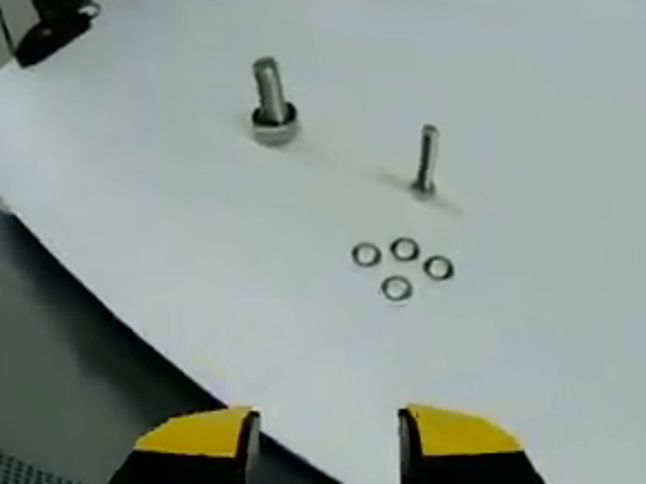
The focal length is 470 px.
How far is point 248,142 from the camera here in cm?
36.3

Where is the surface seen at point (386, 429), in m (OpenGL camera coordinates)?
(0.034, -0.102, -0.237)

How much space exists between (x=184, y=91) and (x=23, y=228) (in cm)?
19.5

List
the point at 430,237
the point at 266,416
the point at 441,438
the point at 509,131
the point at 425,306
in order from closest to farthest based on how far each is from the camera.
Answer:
the point at 441,438
the point at 266,416
the point at 425,306
the point at 430,237
the point at 509,131

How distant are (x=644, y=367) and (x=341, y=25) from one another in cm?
41.6

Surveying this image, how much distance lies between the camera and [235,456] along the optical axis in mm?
84

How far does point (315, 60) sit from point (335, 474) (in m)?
0.351

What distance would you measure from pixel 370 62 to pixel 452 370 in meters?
0.287

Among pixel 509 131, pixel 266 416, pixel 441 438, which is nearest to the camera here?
pixel 441 438

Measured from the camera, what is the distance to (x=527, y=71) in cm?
39.1

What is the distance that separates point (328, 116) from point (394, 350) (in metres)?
0.201

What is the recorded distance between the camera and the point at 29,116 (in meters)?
0.424

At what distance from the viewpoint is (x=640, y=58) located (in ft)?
1.315

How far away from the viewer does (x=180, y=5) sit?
51.7 cm

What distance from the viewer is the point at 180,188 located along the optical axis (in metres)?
0.341

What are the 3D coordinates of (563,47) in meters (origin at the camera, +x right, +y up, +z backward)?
(0.252, 0.197, -0.411)

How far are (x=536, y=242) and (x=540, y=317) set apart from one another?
55mm

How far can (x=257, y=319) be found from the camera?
0.279 metres

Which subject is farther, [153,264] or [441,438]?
[153,264]

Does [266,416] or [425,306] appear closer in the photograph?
[266,416]

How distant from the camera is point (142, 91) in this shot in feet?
1.371

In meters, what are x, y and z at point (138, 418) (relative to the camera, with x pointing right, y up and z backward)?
(-0.108, -0.107, -0.249)

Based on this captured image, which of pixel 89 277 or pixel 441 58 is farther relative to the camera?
pixel 441 58
